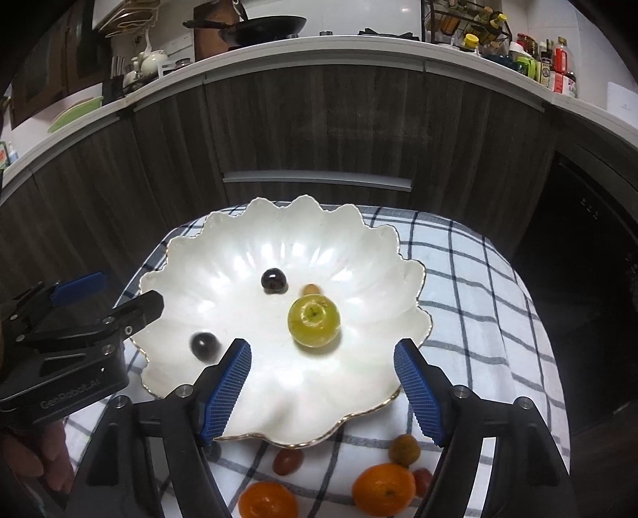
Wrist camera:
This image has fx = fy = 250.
- Regardless of distance from the camera, which is larger, the green grape or the dark cherry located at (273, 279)?
A. the dark cherry
B. the green grape
- B
- Judging by the photo, is the cloth located at (488, 340) more to the left or more to the right than the dark cherry?
A. left
B. right
- B
- Someone wants to drag the cloth located at (488, 340) to the green grape. Do they drag it right or left in the picture?
A. left
B. right
- A
- In the image, is the white scalloped bowl located at (298, 393) up or down from the green grape?
A. up
B. down
- B
- Toward the dark cherry in the image: is the white scalloped bowl located at (298, 393) moved up or down?
A. up
B. down
- A
- The white scalloped bowl located at (298, 393) is fixed in place; which horizontal direction should the cloth located at (488, 340) be shifted to reach it?
A. left
B. right
- A
